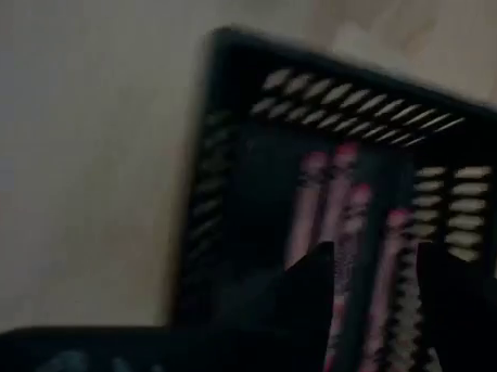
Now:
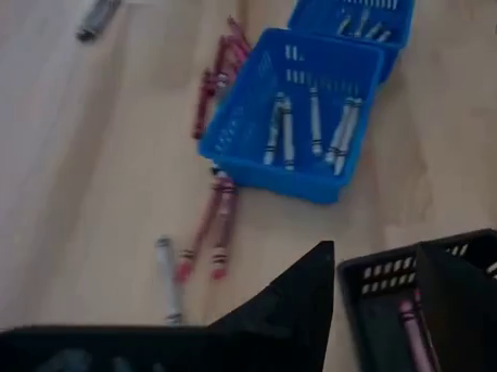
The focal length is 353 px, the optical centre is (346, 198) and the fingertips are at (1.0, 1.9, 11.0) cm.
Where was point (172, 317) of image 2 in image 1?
out of view
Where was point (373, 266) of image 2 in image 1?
[296, 72]
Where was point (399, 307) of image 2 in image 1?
[303, 162]
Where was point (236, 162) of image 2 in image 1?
out of view
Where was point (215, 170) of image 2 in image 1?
out of view
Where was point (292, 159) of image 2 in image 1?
out of view
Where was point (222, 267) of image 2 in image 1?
out of view
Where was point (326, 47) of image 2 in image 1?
out of view
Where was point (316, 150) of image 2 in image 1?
out of view
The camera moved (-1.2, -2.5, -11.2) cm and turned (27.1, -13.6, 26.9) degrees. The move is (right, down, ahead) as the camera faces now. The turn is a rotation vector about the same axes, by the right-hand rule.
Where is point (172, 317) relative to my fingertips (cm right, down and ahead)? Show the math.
In image 1: out of view, so can't triangulate
Depth ≈ 24.6 cm
Right of the camera = (x − centre x) × depth / focal length = (172 − 346) × 24.6 / 353 = -12.1 cm
Down from the camera = (y − centre y) × depth / focal length = (317 − 198) × 24.6 / 353 = 8.3 cm
From the fingertips = (right, down, depth) − fingertips = (-12.1, 8.3, 24.6) − (1.0, 1.9, 11.0) = (-13.1, 6.4, 13.6) cm
Would closing now pinch that exact spot? no
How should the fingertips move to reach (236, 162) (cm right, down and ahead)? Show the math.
In image 1: out of view, so can't triangulate
Depth ≈ 25.1 cm
Right of the camera = (x − centre x) × depth / focal length = (236 − 346) × 25.1 / 353 = -7.8 cm
Down from the camera = (y − centre y) × depth / focal length = (162 − 198) × 25.1 / 353 = -2.6 cm
From the fingertips = (right, down, depth) − fingertips = (-7.8, -2.6, 25.1) − (1.0, 1.9, 11.0) = (-8.8, -4.5, 14.1) cm
Would closing now pinch that exact spot? no
